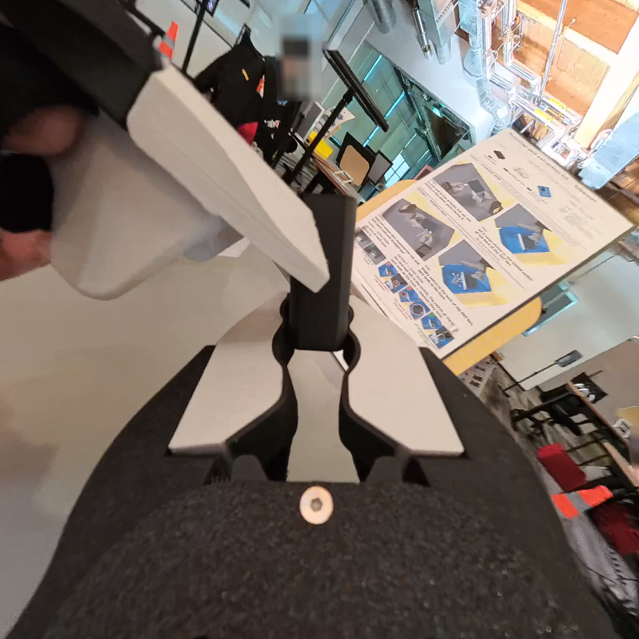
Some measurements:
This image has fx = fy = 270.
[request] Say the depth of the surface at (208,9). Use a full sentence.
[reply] The estimated depth of the surface at (208,9) from the camera is 2.80 m.
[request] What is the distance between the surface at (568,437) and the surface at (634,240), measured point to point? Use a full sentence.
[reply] The actual distance between the surface at (568,437) and the surface at (634,240) is close to 3.35 m.
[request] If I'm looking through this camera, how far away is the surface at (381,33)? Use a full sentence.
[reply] From where the picture was taken, the surface at (381,33) is about 4.98 m away.
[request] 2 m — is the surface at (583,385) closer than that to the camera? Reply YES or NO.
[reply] NO
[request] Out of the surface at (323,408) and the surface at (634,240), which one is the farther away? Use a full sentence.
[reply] Between the surface at (323,408) and the surface at (634,240), the greater distance from the camera belongs to the surface at (634,240).
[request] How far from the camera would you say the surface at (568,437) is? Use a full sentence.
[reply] From where the picture was taken, the surface at (568,437) is about 4.76 m away.
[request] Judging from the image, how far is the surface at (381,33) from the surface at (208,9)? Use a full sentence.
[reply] Going straight from the surface at (381,33) to the surface at (208,9) covers 3.81 m.
